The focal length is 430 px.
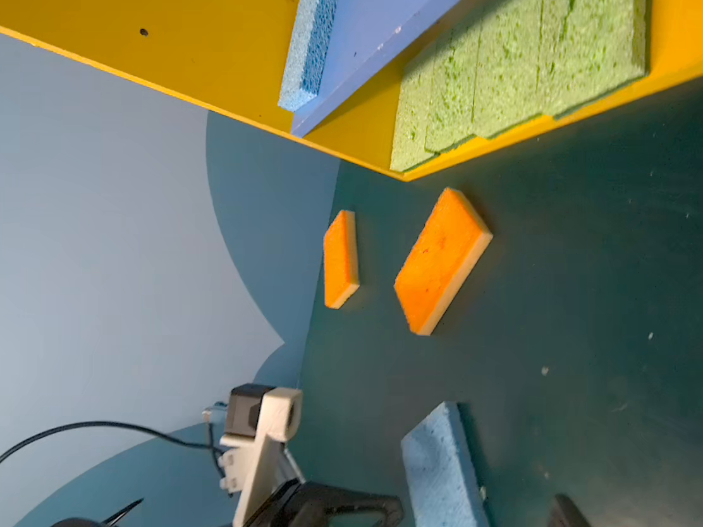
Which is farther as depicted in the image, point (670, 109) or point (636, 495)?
point (670, 109)

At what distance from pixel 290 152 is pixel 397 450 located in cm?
50.8

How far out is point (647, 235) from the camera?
0.726 ft

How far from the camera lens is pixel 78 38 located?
378 mm

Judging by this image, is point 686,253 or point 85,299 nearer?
point 686,253

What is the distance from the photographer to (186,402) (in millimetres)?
739

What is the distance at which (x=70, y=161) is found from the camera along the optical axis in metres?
0.66

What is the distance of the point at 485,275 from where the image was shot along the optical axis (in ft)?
1.13

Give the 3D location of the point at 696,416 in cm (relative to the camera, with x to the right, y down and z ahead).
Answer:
(17.1, 7.1, 18.1)

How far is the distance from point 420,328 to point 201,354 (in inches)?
18.28

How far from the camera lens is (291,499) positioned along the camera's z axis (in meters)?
0.31

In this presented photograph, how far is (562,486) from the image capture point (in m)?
0.24

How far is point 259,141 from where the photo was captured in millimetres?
741

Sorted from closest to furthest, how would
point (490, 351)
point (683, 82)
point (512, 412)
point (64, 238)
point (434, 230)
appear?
point (683, 82) < point (512, 412) < point (490, 351) < point (434, 230) < point (64, 238)

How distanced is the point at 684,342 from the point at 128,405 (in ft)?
2.42

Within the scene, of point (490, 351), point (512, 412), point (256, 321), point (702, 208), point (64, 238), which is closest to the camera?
point (702, 208)

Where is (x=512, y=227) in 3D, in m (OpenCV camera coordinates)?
(0.131, -0.028, 0.327)

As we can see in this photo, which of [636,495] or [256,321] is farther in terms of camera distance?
[256,321]

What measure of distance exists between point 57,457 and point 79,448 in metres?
0.03

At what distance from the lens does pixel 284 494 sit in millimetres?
328

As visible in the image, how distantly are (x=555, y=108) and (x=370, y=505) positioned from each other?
287 millimetres

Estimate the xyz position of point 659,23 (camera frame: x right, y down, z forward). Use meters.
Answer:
(0.181, -0.132, 0.225)

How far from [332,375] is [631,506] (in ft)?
1.44
